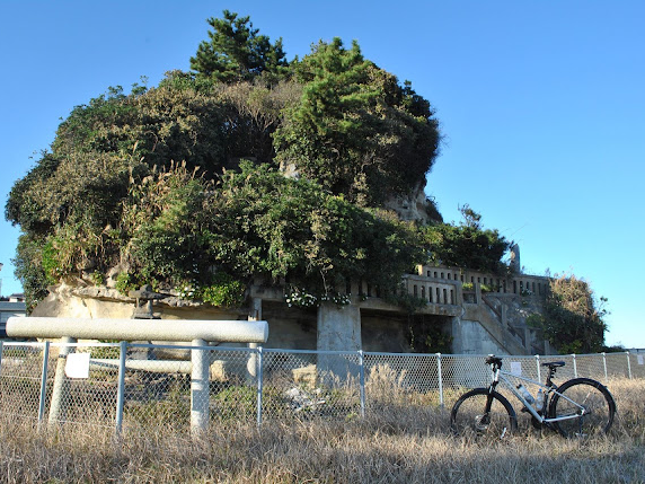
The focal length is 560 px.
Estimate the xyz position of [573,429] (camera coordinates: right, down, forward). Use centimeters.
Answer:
(368, 274, 827)

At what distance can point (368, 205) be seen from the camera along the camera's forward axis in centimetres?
2019

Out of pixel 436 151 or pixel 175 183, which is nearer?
pixel 175 183

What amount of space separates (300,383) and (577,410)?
4.77 meters

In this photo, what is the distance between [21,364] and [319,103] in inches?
517

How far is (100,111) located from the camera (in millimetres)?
17802

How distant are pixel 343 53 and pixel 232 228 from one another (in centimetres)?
992

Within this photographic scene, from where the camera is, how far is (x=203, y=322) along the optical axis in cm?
816

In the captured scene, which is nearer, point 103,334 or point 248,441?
point 248,441

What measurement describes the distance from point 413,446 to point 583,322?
1401 centimetres

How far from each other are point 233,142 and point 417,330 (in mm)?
10951

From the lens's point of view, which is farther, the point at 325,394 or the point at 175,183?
the point at 175,183

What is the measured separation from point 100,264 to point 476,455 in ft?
35.8

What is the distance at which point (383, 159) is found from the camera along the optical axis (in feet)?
68.5

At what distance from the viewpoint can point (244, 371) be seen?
1229cm

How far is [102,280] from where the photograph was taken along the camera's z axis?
14.0m

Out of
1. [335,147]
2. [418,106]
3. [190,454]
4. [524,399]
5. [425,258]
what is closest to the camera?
[190,454]

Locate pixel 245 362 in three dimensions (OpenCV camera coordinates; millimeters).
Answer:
(-1787, 2791, 12856)

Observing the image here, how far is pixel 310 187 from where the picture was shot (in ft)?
48.7

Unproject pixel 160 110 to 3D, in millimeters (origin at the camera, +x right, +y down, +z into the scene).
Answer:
(-5759, -4697, 19698)

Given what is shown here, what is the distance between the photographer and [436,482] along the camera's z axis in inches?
216

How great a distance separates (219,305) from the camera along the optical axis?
45.0 feet

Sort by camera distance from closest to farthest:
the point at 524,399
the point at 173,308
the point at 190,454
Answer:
the point at 190,454
the point at 524,399
the point at 173,308
